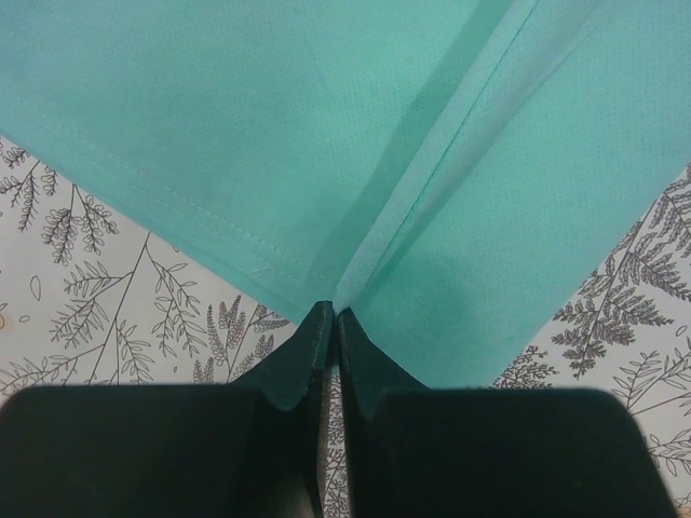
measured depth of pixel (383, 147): 146 mm
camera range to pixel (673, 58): 129 mm
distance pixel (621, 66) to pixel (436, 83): 57 mm
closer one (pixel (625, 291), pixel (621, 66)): pixel (621, 66)
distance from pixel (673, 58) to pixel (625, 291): 79 mm
